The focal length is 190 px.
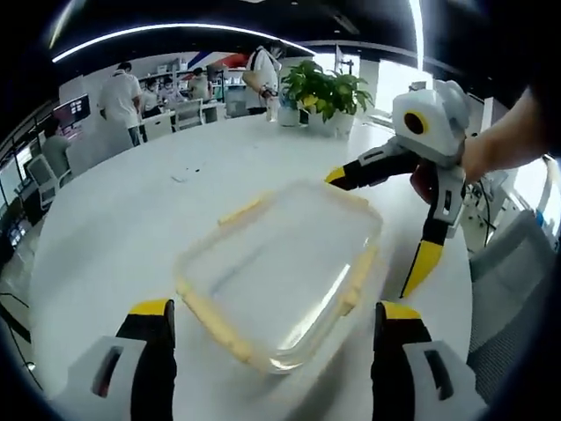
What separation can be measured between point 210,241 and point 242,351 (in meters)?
0.17

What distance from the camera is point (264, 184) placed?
1.152 feet

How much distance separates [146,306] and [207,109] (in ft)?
11.34

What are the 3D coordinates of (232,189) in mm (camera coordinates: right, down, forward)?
(-88, -38, 332)

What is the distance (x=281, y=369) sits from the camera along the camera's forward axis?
0.366ft

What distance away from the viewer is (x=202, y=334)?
0.13 metres

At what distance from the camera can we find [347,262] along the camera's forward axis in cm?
21.0

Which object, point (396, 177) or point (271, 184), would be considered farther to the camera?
point (396, 177)

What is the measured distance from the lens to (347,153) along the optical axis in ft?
1.82

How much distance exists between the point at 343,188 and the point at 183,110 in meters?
3.14

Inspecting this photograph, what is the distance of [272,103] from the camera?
33.20 inches

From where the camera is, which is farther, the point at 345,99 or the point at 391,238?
the point at 345,99

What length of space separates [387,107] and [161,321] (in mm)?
5540

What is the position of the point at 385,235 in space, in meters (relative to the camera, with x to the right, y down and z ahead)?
(0.159, 0.037, 0.250)

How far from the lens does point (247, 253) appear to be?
21.6 centimetres

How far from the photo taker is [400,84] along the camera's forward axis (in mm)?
3265

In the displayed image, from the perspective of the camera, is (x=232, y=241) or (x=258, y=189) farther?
(x=258, y=189)

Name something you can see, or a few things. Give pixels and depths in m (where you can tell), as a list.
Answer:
- clear plastic container [280,263]
- white table [130,219]: 0.249 m
- potted plant [325,86]: 0.584 m
